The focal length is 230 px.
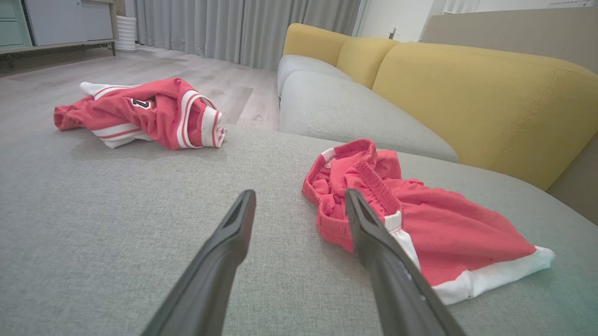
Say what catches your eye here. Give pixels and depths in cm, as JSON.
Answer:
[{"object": "shorts", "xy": [420, 224], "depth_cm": 23.2}, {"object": "bunched jersey", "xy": [139, 115], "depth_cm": 27.1}]

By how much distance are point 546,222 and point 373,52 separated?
1.630 m

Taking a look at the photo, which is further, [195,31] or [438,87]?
[195,31]

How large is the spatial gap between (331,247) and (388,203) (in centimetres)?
7.4

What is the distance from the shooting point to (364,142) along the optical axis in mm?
295

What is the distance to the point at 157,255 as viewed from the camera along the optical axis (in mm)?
181

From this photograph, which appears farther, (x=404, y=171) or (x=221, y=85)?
(x=221, y=85)

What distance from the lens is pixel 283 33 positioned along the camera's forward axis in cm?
326.0

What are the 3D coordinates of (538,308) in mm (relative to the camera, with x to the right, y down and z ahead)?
(241, 132, 214)

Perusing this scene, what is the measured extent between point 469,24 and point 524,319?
1.599 meters

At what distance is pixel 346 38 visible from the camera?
2.528m

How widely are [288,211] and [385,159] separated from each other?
0.155 metres

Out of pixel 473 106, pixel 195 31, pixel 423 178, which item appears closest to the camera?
pixel 423 178

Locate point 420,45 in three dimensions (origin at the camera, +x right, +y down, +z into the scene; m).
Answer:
(0.647, -0.716, 1.202)

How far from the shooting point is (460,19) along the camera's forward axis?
4.231 feet

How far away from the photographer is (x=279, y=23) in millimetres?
3184

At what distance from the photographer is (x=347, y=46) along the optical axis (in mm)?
2336

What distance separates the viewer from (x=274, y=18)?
3.151 metres
